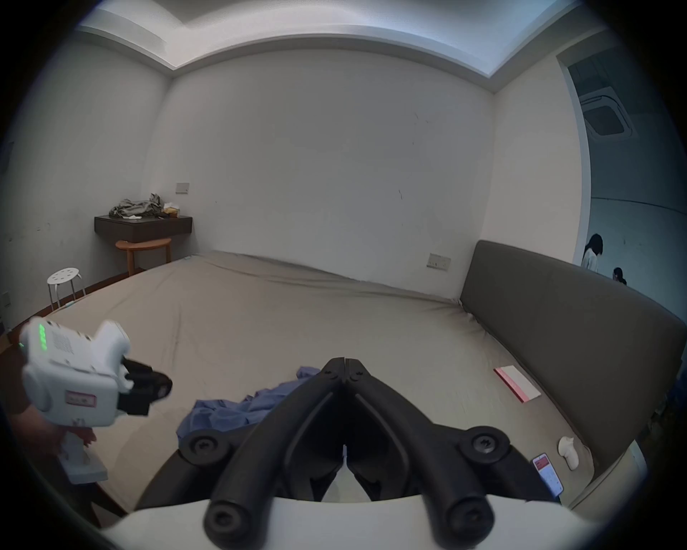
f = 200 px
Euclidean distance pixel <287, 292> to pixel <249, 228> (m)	0.7
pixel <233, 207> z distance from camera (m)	1.4
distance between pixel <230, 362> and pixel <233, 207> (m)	1.3
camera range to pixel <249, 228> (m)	1.4
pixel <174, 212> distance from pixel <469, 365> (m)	2.1
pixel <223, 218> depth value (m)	1.4
